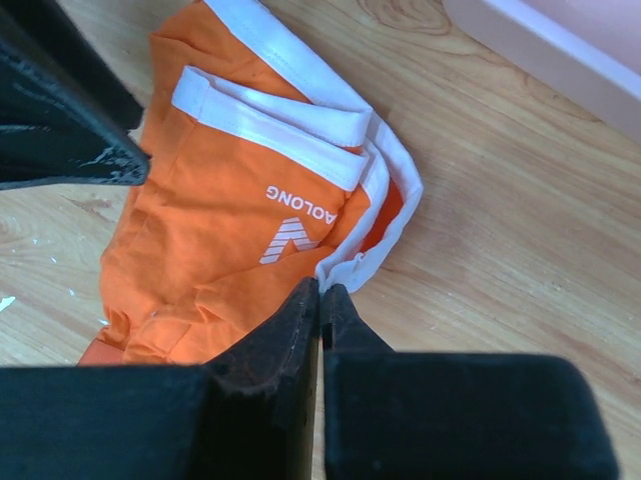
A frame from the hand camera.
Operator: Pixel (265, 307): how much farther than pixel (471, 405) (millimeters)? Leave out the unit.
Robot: 162
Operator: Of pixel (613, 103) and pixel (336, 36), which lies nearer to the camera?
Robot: pixel (613, 103)
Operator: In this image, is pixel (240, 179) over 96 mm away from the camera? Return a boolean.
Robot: True
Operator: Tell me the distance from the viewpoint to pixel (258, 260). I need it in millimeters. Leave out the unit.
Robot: 211
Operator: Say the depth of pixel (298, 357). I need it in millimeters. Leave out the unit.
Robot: 81
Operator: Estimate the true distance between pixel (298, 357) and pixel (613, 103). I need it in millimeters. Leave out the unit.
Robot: 135
